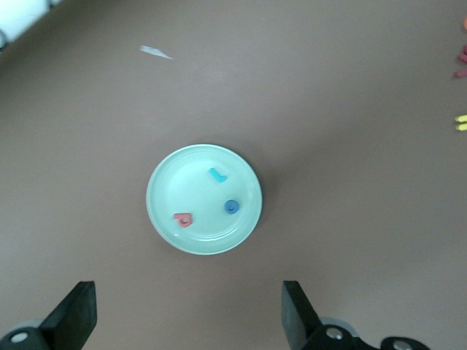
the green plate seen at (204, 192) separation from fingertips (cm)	39.5
